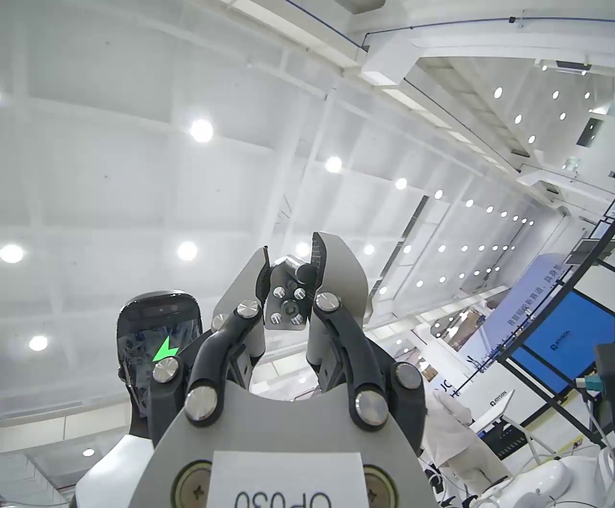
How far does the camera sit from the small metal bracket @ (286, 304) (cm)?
11.3 cm
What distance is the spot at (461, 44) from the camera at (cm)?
222.7 cm
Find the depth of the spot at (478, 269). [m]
5.702 m
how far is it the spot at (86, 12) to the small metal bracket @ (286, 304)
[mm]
2759 mm
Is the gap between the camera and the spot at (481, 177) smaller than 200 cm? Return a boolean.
false
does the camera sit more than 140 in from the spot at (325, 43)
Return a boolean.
false
